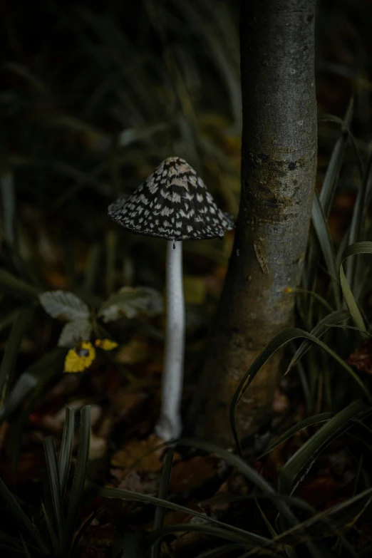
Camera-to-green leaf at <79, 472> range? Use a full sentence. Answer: Looking through the camera, the green leaf at <79, 472> is about 0.382 m away.
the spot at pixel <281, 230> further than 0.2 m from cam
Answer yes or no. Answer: yes
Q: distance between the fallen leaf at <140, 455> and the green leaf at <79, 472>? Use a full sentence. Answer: The segment joining the fallen leaf at <140, 455> and the green leaf at <79, 472> has a length of 0.076 m.
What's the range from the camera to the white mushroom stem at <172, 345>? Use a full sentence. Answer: Measured from the camera, the white mushroom stem at <172, 345> is 0.436 m away.
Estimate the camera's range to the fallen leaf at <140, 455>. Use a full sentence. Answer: The range from the camera to the fallen leaf at <140, 455> is 0.452 m.
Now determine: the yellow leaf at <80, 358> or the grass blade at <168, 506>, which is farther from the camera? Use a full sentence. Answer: When the yellow leaf at <80, 358> and the grass blade at <168, 506> are compared by camera distance, the farther is the yellow leaf.
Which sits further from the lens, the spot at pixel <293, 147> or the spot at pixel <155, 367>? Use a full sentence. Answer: For the spot at pixel <155, 367> versus the spot at pixel <293, 147>, the deeper object is the spot at pixel <155, 367>.
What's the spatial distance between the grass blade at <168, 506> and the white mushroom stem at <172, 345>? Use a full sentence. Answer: The straight-line distance between the grass blade at <168, 506> and the white mushroom stem at <172, 345> is 0.108 m.
